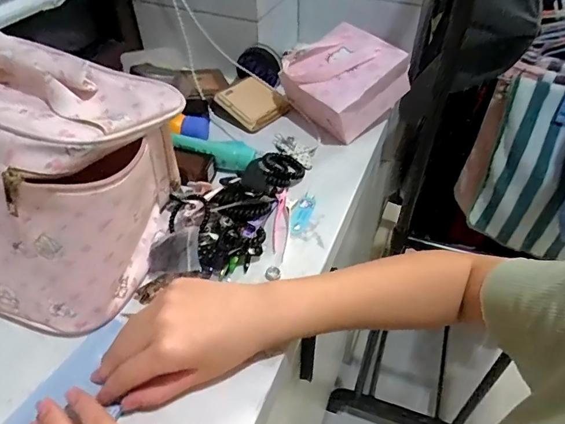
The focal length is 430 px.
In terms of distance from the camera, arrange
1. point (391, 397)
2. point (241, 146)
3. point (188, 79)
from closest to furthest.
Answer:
point (241, 146) → point (188, 79) → point (391, 397)

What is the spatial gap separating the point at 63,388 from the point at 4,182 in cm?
16.2

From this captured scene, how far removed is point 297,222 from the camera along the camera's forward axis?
45.4 centimetres

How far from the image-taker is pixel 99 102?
34.3 cm

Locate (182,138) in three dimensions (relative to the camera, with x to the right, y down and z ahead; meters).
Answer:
(-0.113, -0.084, 0.493)

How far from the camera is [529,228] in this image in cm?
91.0

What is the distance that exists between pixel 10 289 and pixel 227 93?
0.347 meters

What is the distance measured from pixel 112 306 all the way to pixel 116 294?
0.011 meters

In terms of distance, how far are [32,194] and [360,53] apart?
15.92 inches

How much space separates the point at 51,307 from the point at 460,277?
0.340 m

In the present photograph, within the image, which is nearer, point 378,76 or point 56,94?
point 56,94

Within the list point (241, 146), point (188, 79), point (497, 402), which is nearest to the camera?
point (241, 146)

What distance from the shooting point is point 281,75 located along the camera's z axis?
55.0 cm

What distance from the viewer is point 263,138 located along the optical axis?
1.824ft

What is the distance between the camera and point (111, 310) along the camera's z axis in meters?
0.368

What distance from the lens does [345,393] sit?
1322 millimetres

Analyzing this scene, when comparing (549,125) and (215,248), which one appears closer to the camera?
(215,248)

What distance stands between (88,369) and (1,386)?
63 mm

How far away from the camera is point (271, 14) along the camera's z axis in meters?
0.797

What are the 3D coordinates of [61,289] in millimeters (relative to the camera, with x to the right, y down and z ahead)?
(-169, 60, 338)

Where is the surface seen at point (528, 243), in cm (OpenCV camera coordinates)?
(54.1, 6.9, 91.9)

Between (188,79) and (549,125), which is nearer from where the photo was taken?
(188,79)

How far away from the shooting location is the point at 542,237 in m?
0.886
